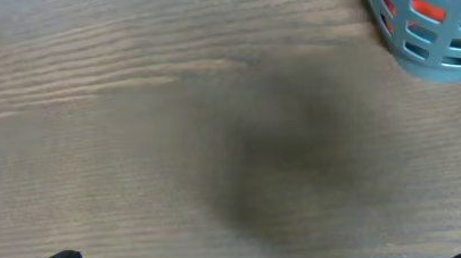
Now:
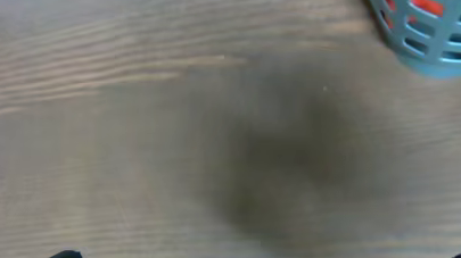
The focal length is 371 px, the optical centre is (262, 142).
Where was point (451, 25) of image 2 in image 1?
[452, 31]
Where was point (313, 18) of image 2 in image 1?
[313, 22]
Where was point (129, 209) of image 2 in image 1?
[127, 215]
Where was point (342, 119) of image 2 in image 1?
[342, 124]
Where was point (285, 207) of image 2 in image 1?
[285, 213]
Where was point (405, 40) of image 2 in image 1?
[406, 44]
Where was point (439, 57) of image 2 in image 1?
[441, 62]
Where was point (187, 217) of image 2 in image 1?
[186, 223]
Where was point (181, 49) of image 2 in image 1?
[180, 52]
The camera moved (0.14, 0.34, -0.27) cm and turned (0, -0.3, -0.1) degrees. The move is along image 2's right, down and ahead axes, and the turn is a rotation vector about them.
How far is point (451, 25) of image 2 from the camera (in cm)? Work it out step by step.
In image 1: (452, 31)
Lens distortion: small
With the camera's turn undone = (452, 31) rotated by (0, 0.3, 0.1) degrees = (455, 31)
Parallax in y = 31 − 25 = 6 px, too small to triangulate
Depth ≈ 20.5 cm
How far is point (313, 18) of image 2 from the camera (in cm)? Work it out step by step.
In image 1: (313, 22)
Lens distortion: small
With the camera's turn undone = (313, 22) rotated by (0, 0.3, 0.1) degrees = (315, 22)
Parallax in y = 22 − 18 = 4 px, too small to triangulate
Depth ≈ 32.0 cm
